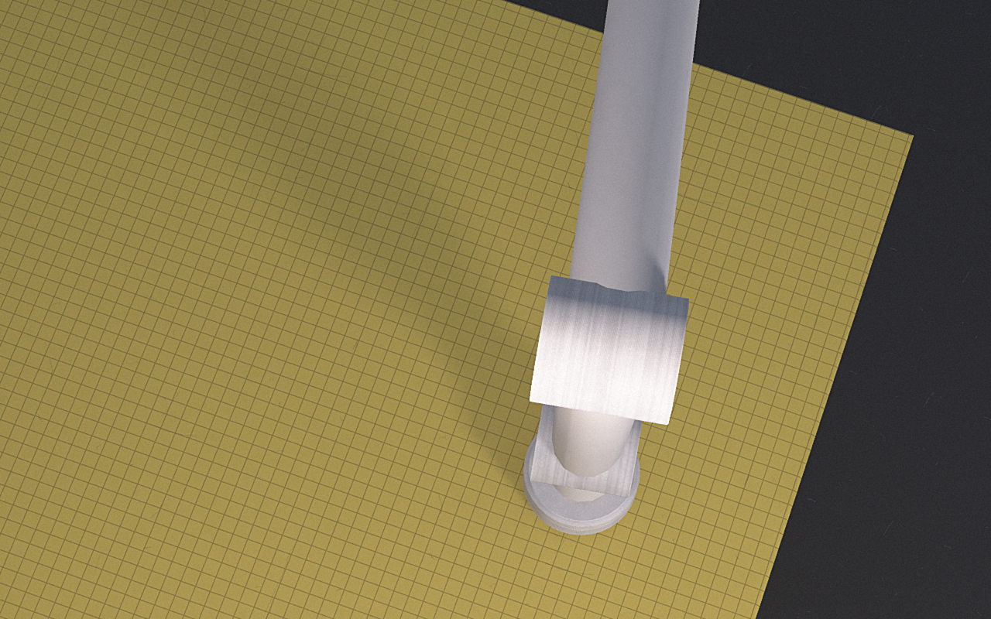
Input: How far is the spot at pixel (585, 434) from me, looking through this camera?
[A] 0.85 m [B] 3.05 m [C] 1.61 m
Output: [C]
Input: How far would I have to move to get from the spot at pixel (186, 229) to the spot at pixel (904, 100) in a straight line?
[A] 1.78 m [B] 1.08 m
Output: [B]
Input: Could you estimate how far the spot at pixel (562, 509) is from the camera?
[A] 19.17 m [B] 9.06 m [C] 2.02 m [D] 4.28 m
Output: [C]
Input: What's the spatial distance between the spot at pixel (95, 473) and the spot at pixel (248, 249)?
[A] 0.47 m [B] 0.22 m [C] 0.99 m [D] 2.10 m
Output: [B]
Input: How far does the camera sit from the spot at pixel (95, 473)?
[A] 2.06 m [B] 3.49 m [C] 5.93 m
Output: [A]
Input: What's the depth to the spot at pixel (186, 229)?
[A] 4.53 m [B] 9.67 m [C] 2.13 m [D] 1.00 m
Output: [C]
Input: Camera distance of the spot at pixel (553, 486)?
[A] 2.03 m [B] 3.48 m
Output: [A]
